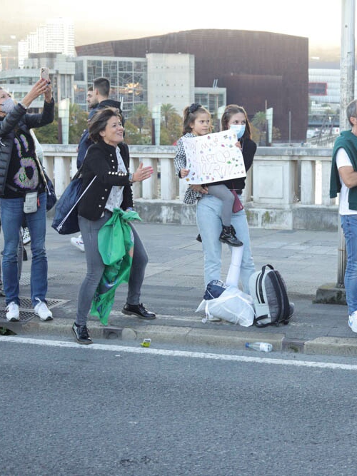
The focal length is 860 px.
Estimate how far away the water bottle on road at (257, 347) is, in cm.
665.2
